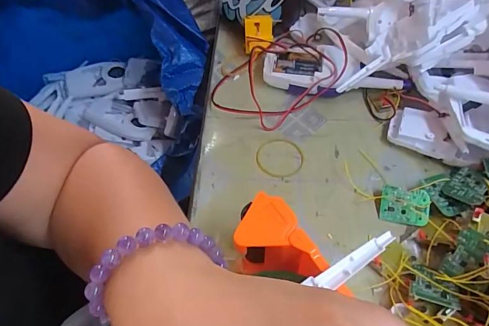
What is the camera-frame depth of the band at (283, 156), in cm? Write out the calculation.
Edges: (255, 159), (304, 159)
Actual size across the line of sight ≈ 5.1 cm
Apparent size = 304 - 255 = 49 px
Focal length ≈ 360 px
Distance from the camera = focal length * actual size / apparent size = 360 * 5.1 / 49 = 37.5 cm
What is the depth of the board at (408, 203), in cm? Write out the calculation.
Edges: (379, 203), (430, 209)
Actual size across the line of sight ≈ 4.7 cm
Apparent size = sqrt((430 - 379)^2 + (209 - 203)^2) = 51 px
Distance from the camera = focal length * actual size / apparent size = 360 * 4.7 / 51 = 33.2 cm
